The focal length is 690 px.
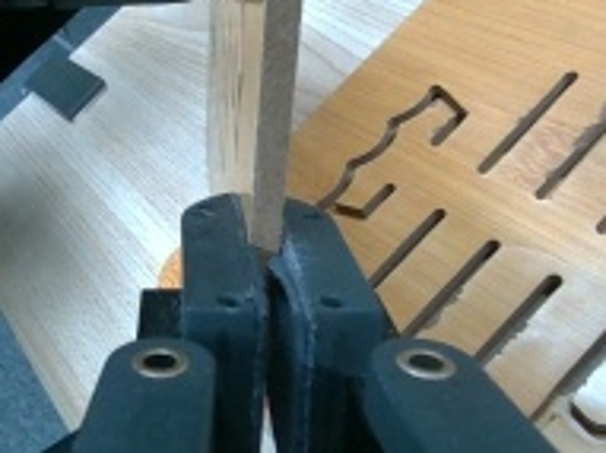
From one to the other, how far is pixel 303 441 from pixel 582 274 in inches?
3.54

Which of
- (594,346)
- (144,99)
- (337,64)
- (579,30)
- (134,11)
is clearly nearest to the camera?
(594,346)

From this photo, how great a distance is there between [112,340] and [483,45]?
13.2 cm

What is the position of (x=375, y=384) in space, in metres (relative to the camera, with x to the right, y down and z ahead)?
(0.007, 0.016, 0.072)

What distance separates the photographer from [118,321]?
19.8 centimetres

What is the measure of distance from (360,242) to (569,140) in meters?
0.053

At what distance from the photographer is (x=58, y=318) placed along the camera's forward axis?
0.207 m

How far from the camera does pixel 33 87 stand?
285mm

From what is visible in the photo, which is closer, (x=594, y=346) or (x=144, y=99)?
(x=594, y=346)

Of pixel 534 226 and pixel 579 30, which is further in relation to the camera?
pixel 579 30

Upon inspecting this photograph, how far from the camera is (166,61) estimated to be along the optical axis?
0.259 meters

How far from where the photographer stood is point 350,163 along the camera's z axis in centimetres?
18.8

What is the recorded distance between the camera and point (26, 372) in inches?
40.24

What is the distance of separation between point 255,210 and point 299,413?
0.027 metres

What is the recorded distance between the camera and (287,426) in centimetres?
8.3

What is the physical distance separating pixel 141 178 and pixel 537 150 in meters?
0.123

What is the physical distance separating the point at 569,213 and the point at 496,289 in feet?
0.076

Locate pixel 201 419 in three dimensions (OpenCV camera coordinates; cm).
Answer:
(-0.9, 1.8, 6.3)

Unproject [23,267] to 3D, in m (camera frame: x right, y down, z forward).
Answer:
(-0.096, 0.014, 0.226)

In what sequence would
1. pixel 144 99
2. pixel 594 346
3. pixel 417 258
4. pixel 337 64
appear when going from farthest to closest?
1. pixel 144 99
2. pixel 337 64
3. pixel 417 258
4. pixel 594 346

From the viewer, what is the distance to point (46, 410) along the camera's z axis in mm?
972

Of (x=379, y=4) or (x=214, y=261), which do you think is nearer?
(x=214, y=261)

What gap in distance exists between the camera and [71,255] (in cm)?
22.1
